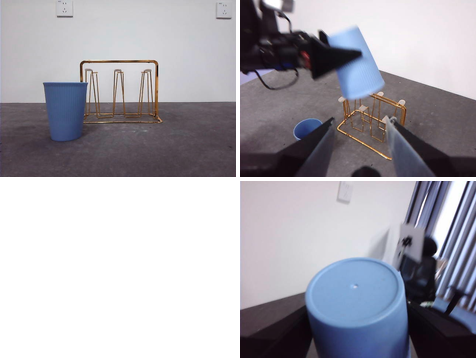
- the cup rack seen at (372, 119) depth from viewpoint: 689 mm.
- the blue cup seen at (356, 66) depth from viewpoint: 308 mm.
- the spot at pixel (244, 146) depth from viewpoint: 595 mm.
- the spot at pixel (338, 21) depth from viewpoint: 996 mm.
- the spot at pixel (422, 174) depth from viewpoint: 76 mm.
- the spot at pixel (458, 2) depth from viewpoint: 639 mm.
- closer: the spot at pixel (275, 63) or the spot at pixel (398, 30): The spot at pixel (275, 63).
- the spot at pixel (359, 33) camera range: 319 mm.
